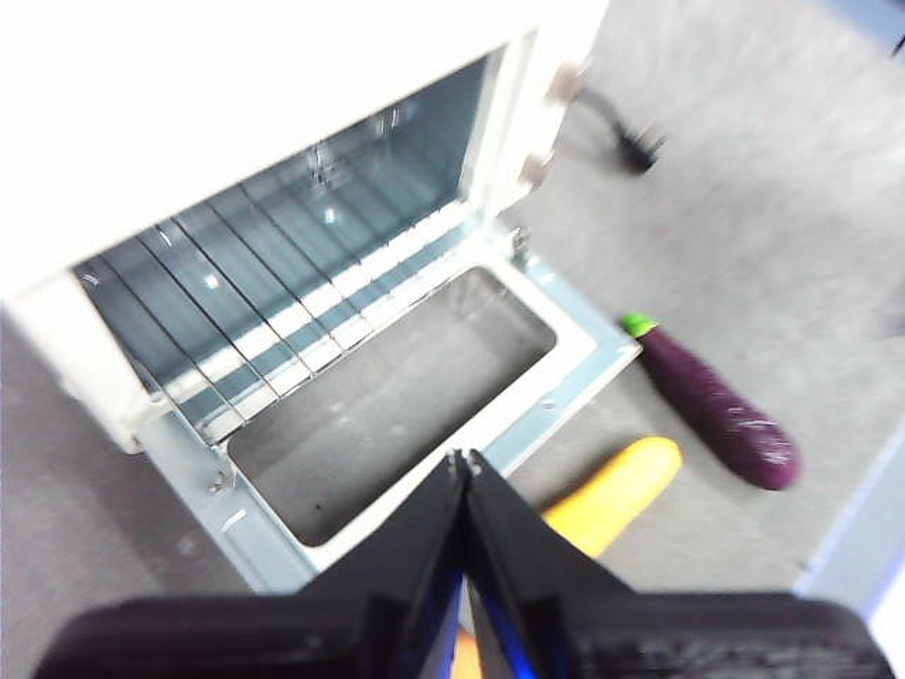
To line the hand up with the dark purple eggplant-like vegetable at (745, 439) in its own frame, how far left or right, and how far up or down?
right: 19.5 cm, then down: 15.0 cm
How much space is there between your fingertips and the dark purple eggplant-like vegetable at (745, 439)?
38.0 cm
